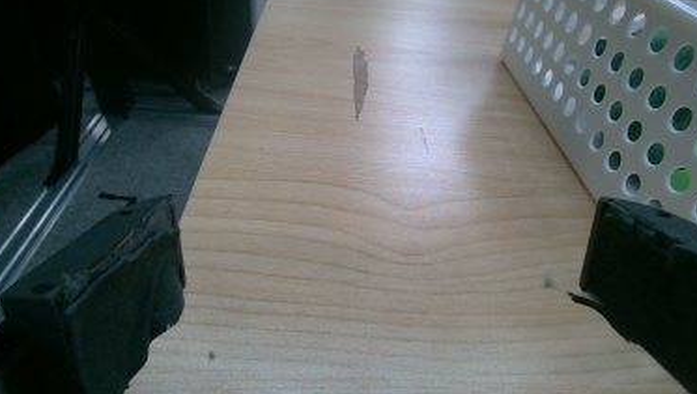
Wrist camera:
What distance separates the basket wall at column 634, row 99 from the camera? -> Somewhere near 17.7cm.
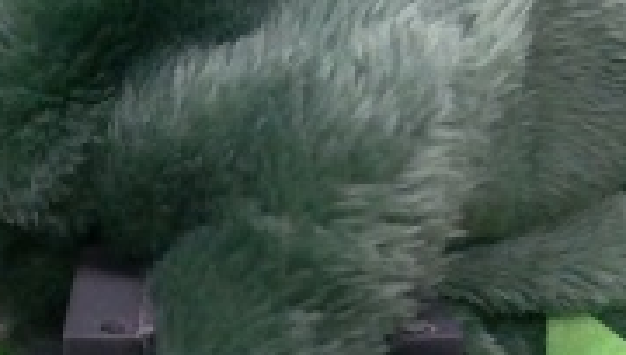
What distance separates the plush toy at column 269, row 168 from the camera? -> Somewhere near 7.5cm.
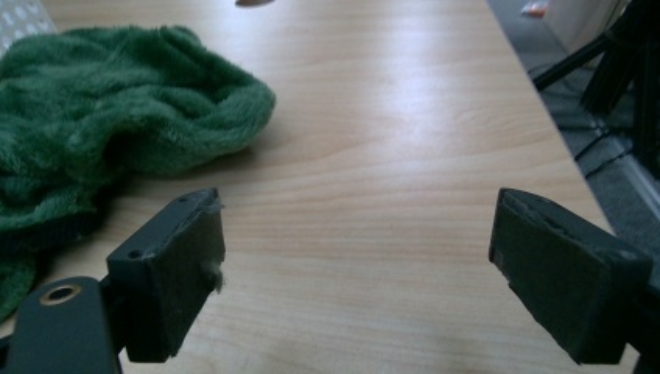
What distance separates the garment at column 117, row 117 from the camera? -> Somewhere near 14.2cm.
